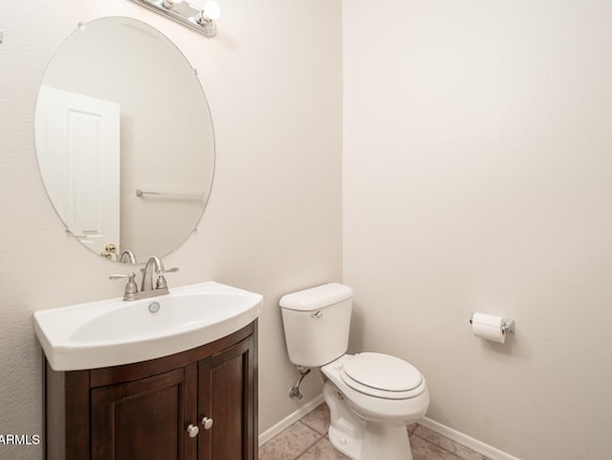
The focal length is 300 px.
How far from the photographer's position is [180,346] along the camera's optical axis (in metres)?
0.80

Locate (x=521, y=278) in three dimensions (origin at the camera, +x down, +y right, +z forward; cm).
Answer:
(22, 98, 137)

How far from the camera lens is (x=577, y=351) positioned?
1.25 metres

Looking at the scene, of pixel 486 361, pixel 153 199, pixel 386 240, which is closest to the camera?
pixel 153 199

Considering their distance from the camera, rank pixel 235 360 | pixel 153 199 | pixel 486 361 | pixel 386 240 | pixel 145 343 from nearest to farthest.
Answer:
pixel 145 343
pixel 235 360
pixel 153 199
pixel 486 361
pixel 386 240

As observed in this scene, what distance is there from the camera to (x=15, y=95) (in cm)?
88

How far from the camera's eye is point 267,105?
5.07 feet

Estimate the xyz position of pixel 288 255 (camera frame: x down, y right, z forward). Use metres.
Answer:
(0.14, -0.09, 1.67)

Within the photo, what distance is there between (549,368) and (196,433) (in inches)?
56.8

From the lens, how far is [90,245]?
1.03 m

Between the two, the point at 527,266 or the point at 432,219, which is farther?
the point at 432,219

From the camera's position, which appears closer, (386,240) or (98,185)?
(98,185)

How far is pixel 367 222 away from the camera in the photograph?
1901 millimetres

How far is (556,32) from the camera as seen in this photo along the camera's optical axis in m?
1.27

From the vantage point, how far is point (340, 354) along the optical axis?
5.43ft

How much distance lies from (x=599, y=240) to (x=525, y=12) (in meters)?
1.04

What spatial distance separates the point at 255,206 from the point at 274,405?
105 cm

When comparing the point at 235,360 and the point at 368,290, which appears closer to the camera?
the point at 235,360

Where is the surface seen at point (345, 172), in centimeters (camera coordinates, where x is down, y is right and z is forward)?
(-38, 26, 200)

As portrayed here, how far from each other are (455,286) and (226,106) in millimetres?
1425

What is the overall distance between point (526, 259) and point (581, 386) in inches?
21.5

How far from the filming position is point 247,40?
1440 millimetres

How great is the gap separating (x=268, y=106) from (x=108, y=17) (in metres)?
0.71
